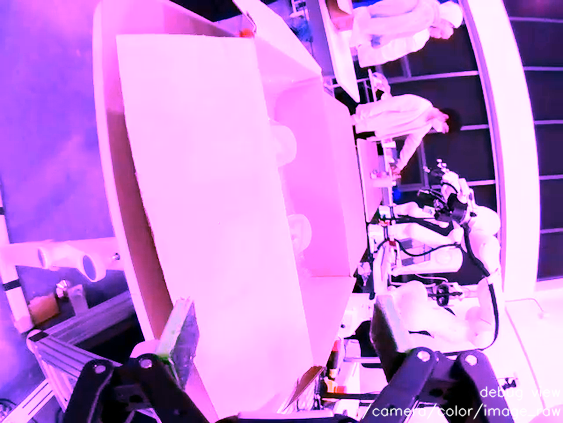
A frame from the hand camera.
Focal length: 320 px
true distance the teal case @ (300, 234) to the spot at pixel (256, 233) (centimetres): 22.4
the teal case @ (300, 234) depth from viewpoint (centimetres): 48.9
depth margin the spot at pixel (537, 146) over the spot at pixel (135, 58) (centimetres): 347.2
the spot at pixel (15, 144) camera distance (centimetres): 58.6
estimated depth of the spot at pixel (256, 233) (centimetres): 27.1
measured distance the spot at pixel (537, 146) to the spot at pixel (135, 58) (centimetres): 539.1
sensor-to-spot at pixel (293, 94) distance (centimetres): 51.3
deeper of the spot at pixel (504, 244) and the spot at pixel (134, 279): spot at pixel (504, 244)
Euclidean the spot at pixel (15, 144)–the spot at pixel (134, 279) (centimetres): 67.9
